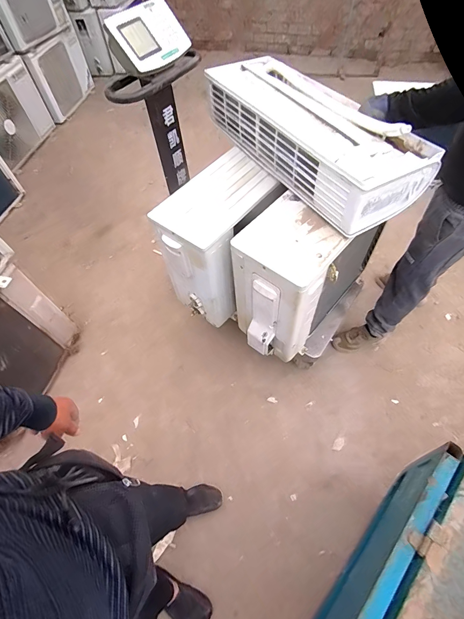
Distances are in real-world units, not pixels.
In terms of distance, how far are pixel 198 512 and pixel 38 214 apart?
7.776 feet

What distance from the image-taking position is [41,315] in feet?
4.70

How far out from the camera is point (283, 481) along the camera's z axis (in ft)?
4.32

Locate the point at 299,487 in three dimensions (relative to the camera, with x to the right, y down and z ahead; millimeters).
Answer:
(278, 735, 1303)

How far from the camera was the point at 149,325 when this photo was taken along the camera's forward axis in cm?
173.4

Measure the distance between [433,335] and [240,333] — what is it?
3.467ft

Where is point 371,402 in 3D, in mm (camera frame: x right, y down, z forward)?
(667, 444, 1505)

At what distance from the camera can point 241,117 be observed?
1.12 meters

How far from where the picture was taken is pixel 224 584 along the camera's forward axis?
1148 millimetres

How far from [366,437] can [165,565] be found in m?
0.97

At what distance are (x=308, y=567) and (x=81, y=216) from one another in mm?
2430

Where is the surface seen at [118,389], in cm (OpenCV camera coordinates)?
(-55.5, 39.2, 154.2)

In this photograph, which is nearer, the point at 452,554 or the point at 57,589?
the point at 57,589

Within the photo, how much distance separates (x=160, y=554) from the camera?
119.6cm

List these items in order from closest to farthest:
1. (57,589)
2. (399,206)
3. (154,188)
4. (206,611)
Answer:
(57,589) → (399,206) → (206,611) → (154,188)

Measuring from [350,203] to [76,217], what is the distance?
2129 millimetres

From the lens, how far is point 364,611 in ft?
2.35

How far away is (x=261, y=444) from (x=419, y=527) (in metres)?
0.71

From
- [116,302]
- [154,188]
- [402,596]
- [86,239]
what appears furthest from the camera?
[154,188]

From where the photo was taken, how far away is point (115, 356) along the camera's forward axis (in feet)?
5.40

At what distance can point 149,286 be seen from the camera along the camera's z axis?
1.87 meters

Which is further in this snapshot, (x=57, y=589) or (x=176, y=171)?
(x=176, y=171)

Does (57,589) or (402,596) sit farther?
(402,596)
